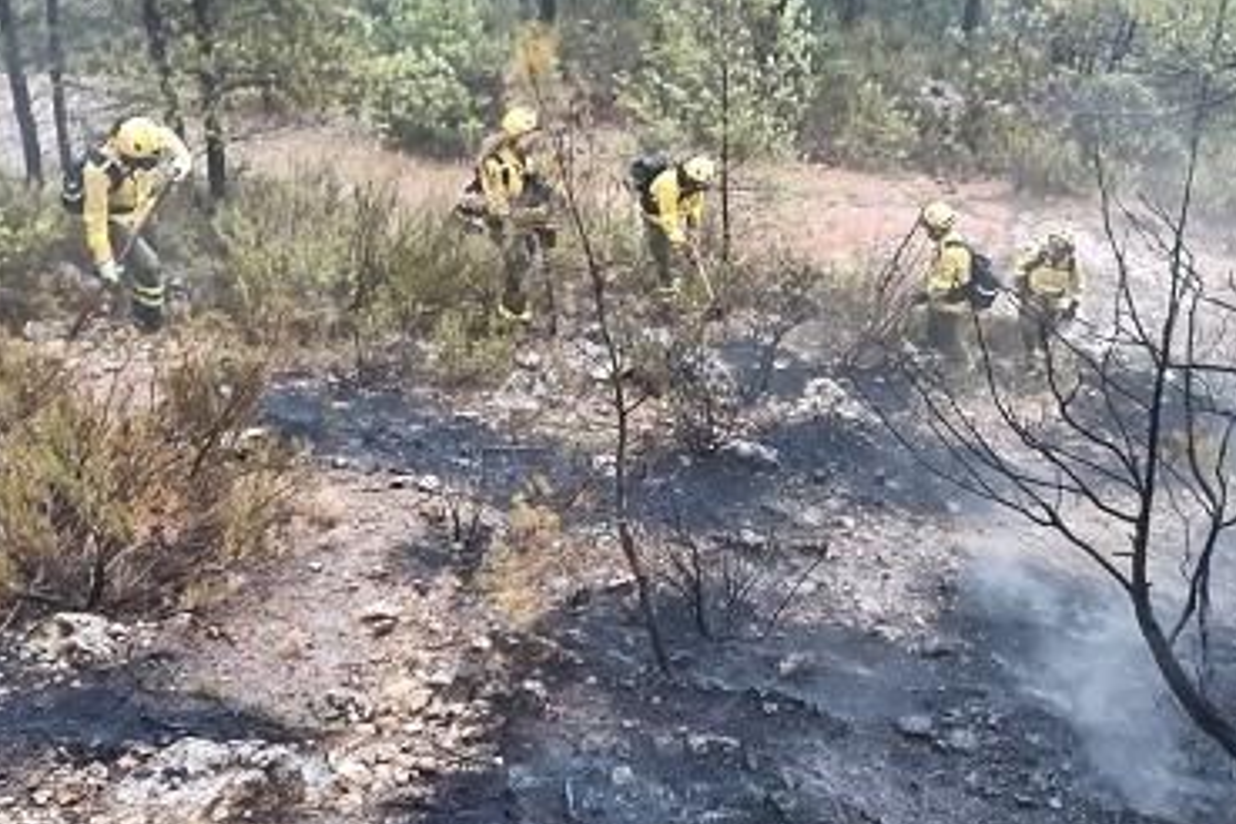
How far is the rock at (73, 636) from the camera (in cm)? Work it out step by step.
Endpoints: (25, 639), (126, 648)
Physical size: about 41.0 cm
Apparent size = sqrt((126 - 25)^2 + (648 - 639)^2) = 101 px
Focal length: about 1360 px
Depth = focal length * physical size / apparent size = 1360 * 41.0 / 101 = 552.1 cm
